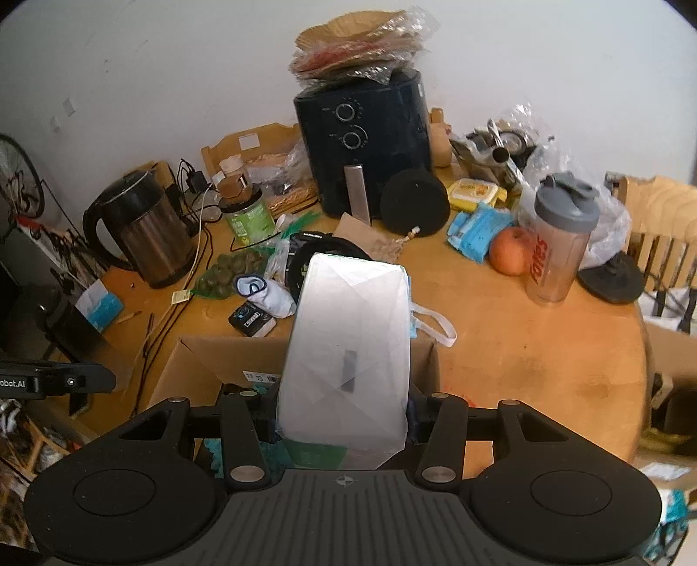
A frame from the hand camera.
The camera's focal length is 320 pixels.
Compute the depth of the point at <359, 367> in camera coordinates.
Its depth is about 4.4 inches.
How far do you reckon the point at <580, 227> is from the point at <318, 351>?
Best guess: 14.3 inches.
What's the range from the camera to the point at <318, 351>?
It's 4.5 inches away.
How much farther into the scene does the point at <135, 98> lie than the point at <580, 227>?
Just about 22.8 inches.
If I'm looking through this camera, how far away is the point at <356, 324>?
4.7 inches.
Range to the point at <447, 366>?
Somewhere near 16.1 inches.
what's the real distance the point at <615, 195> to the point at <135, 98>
Straight line: 66.6 inches.
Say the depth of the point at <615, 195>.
The depth is 26.8 inches.
